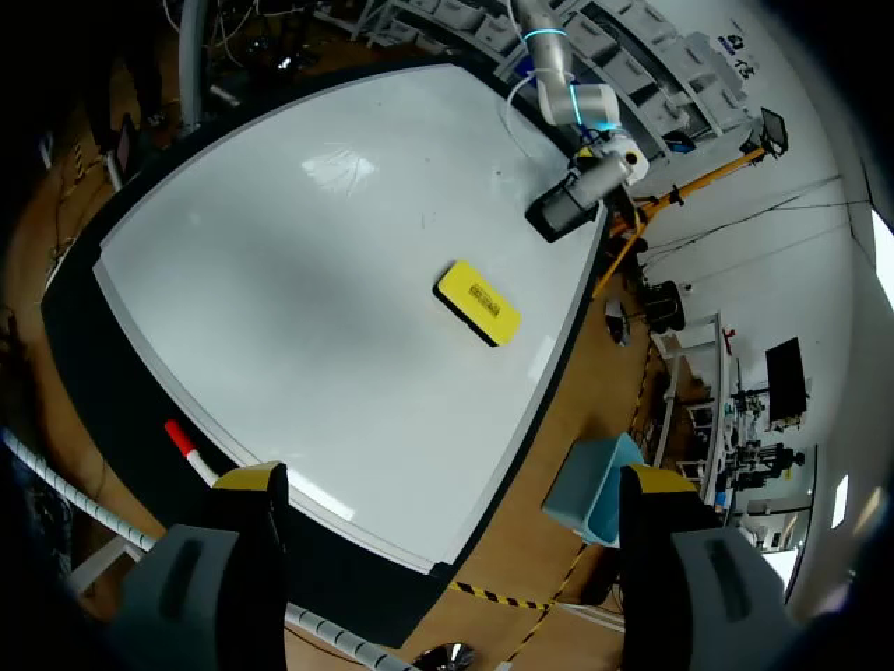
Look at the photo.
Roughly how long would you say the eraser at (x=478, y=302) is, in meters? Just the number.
0.115

